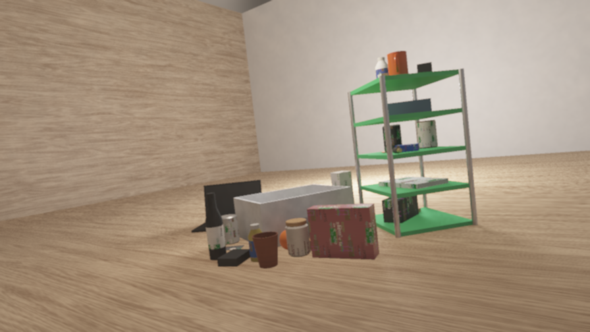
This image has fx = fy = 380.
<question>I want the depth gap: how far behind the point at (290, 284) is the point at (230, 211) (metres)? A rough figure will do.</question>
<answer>Around 1.0 m</answer>
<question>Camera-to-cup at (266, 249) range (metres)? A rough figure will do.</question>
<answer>Around 1.1 m</answer>
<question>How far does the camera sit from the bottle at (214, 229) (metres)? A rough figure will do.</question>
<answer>Around 1.3 m</answer>
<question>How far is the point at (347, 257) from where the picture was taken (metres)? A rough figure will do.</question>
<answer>Around 1.2 m</answer>
